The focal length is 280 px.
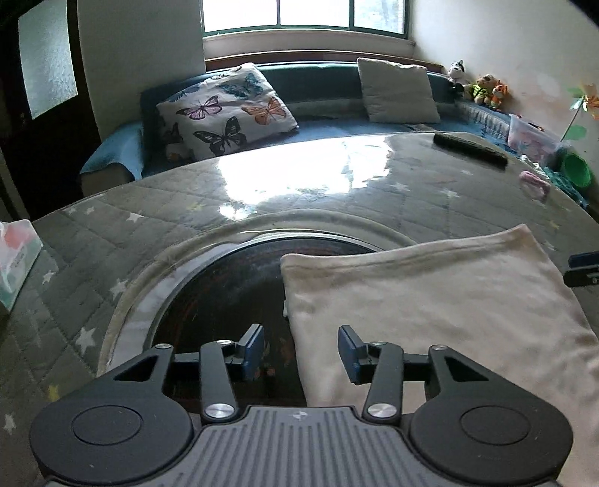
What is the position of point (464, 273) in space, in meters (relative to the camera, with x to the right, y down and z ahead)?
(0.143, 0.009, 0.217)

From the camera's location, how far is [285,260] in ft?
0.741

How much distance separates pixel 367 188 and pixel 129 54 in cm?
172.0

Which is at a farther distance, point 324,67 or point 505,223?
point 324,67

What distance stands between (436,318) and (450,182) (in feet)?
0.807

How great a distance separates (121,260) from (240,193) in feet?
0.511

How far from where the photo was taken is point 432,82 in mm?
1605

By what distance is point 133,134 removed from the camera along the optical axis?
1051mm

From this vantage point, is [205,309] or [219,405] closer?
[219,405]

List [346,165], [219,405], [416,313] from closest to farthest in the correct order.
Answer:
1. [219,405]
2. [416,313]
3. [346,165]

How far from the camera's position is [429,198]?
12.22 inches

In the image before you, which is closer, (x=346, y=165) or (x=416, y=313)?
(x=416, y=313)

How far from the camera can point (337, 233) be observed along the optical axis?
0.863 ft

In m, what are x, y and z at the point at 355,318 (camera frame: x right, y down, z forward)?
(0.037, 0.038, 0.188)

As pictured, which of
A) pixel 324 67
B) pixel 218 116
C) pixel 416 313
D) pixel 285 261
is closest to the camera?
pixel 416 313

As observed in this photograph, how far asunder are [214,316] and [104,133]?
1.801m

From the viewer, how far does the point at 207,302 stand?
8.22 inches

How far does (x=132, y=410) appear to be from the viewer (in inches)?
2.16

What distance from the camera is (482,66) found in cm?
144.4

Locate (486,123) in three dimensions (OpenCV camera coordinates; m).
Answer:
(1.352, -1.028, 1.518)

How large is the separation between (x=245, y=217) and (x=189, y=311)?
0.395 ft

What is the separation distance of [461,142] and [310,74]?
4.495 ft

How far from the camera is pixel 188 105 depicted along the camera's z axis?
1112 mm
